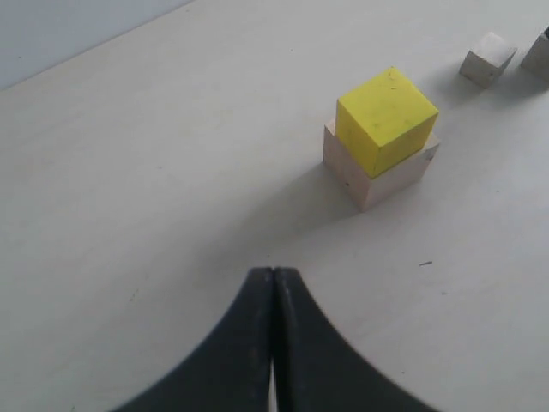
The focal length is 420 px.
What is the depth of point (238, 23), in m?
0.589
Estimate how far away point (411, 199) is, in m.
0.462
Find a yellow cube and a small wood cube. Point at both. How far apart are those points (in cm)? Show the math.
Yellow cube: pixel (386, 119), depth ≈ 34.8 cm
Small wood cube: pixel (366, 190), depth ≈ 41.5 cm
Offset in the image plane ≈ 5.9 cm
Depth offset = 41.5 - 34.8 = 6.7 cm
Distance = √(offset in the image plane² + depth offset²) = √(5.9² + 6.7²) = 8.9 cm
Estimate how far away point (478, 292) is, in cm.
41.7
